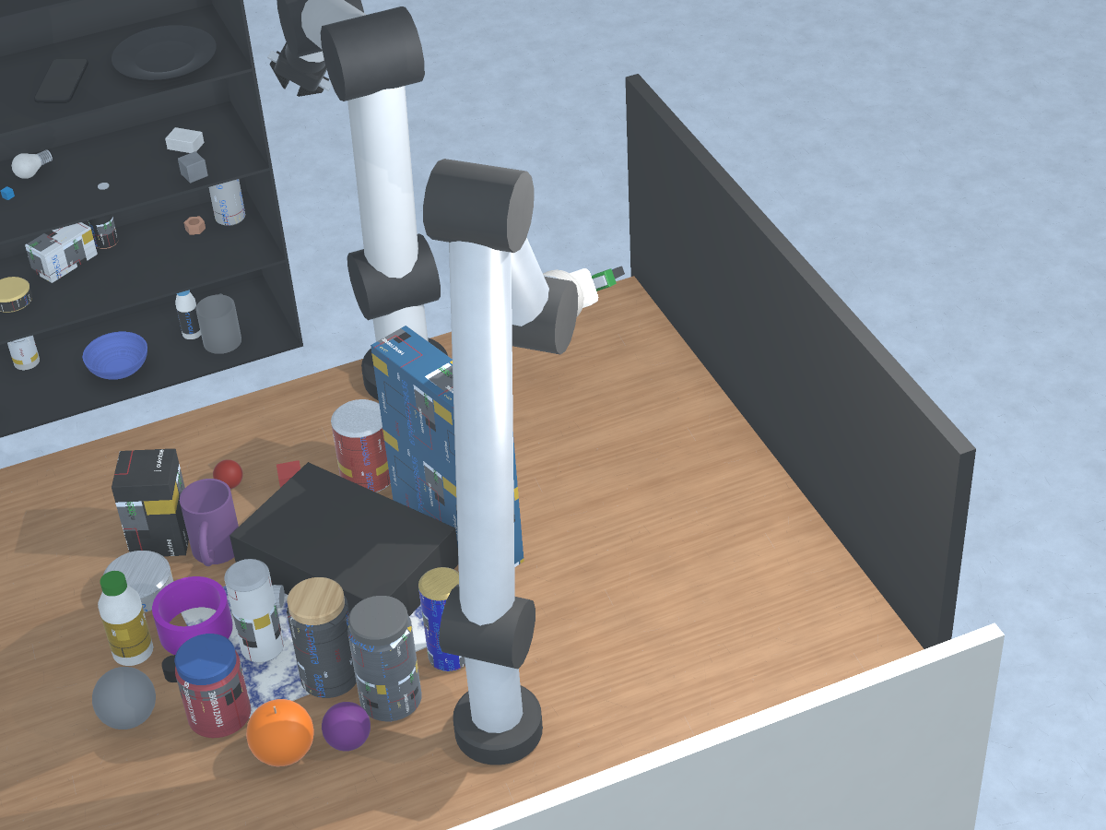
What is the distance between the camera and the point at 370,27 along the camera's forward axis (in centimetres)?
232.6

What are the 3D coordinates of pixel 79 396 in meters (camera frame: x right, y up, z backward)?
(-1.030, 0.041, -4.216)

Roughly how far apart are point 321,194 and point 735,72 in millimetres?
1152

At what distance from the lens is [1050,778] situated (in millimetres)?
3333

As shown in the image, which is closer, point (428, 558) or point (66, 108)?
point (428, 558)

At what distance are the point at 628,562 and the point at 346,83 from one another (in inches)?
27.27

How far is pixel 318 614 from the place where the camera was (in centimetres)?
222.4

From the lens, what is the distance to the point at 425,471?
2442 millimetres

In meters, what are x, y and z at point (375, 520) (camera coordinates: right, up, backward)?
(-0.224, -0.133, -2.449)

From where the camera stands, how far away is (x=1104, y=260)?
14.455 feet

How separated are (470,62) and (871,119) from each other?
108.5 cm

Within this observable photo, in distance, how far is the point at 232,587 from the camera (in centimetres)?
228.1

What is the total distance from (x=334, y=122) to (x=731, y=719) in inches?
119.98

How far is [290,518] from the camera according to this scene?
245.9cm

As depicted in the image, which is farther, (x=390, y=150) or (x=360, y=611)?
(x=390, y=150)

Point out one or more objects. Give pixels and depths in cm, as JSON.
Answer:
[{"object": "jar", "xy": [384, 658], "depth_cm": 221.0}]

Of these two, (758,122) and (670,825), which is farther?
(758,122)

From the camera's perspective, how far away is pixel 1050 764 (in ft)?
11.006
